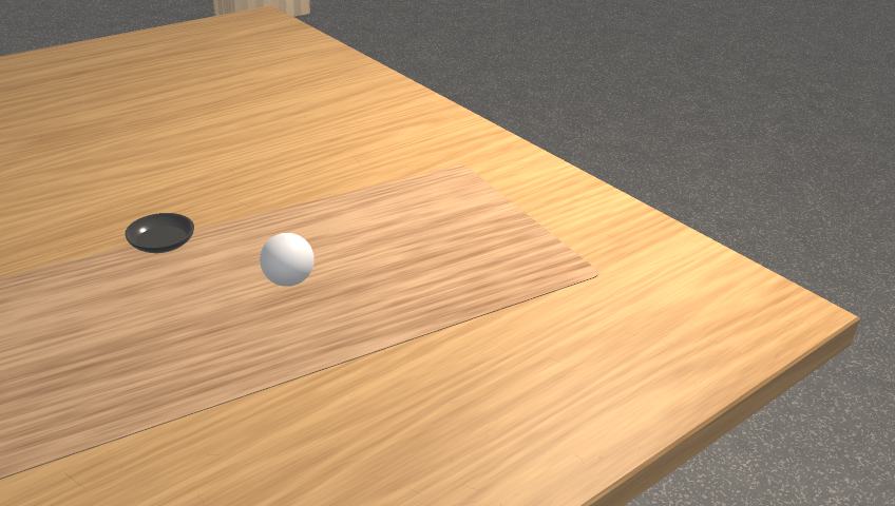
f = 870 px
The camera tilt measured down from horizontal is 33 deg.
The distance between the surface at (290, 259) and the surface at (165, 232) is 14.0cm.
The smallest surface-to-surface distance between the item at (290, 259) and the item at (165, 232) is 7.4cm.
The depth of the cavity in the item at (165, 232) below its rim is 0.9cm.
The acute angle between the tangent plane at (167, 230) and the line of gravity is 88 deg.
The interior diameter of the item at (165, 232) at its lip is 5.0cm.
